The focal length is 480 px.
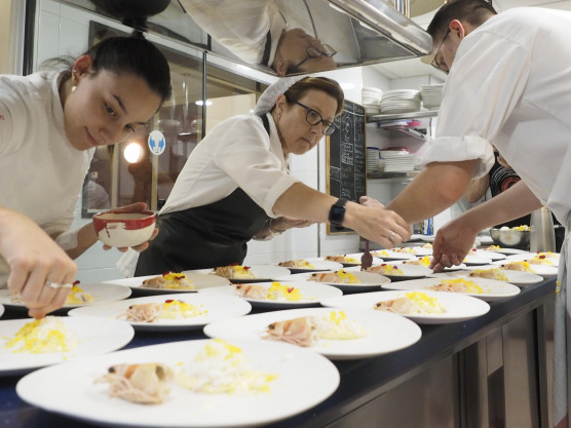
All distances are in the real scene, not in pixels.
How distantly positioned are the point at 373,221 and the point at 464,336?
0.62 meters

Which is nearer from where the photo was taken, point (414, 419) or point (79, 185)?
point (414, 419)

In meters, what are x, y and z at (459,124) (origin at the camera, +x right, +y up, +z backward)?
(0.55, 0.28, -1.53)

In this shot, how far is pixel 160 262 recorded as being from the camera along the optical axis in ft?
7.42

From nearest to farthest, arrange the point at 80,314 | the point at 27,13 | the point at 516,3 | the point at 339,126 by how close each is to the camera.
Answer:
the point at 80,314 → the point at 27,13 → the point at 516,3 → the point at 339,126

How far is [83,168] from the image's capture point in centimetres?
174

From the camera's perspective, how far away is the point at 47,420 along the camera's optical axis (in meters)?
0.59

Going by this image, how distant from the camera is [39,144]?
4.98ft

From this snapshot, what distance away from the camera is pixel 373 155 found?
244 inches

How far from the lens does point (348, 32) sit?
1900 mm

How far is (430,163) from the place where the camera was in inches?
64.4

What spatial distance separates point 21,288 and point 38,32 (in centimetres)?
268

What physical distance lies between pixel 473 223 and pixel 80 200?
2.41 m

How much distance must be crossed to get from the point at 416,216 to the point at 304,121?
904mm

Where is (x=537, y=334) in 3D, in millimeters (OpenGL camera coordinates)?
(991, -472, -1939)

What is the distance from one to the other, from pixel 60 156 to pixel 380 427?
51.3 inches

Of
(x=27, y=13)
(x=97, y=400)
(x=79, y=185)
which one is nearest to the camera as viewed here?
(x=97, y=400)

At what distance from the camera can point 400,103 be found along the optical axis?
5876mm

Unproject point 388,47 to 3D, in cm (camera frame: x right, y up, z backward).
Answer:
(44, 72, -208)

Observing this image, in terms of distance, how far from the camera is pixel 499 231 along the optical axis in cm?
351

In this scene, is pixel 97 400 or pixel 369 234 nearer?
pixel 97 400

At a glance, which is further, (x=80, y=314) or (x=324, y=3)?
(x=324, y=3)

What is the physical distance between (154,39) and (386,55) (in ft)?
7.01
